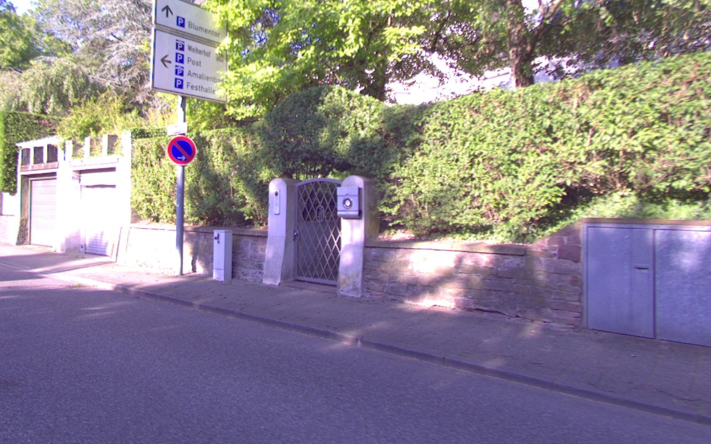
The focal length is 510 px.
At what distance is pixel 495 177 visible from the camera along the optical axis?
718 centimetres

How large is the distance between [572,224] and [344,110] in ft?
12.1

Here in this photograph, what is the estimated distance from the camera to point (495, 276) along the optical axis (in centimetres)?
676

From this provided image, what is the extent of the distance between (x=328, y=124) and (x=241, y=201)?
2.68 m

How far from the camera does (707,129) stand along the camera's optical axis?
5.71 metres

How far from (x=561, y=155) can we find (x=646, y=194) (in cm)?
111

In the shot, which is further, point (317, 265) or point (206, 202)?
point (206, 202)

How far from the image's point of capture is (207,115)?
11.8m

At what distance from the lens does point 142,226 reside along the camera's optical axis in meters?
12.2

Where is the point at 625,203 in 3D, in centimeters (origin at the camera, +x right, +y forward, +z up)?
(334, 674, 24)

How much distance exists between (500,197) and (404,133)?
5.95 feet

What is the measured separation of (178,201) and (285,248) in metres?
3.72

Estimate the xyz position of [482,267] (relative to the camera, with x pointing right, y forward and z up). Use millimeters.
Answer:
(1647, 6932, -570)

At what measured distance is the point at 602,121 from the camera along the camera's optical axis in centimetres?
628

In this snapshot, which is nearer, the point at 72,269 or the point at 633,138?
the point at 633,138

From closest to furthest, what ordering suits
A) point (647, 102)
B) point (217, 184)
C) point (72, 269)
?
point (647, 102), point (217, 184), point (72, 269)

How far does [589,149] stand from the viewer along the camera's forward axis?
6.37 m

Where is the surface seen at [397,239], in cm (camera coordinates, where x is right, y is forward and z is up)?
(64, 823, -27)

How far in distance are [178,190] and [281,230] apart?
141 inches

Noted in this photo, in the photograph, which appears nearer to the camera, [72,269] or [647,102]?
[647,102]

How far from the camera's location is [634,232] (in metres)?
5.99

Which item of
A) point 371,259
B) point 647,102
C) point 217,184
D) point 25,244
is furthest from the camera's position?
point 25,244

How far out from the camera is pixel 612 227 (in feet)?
20.1
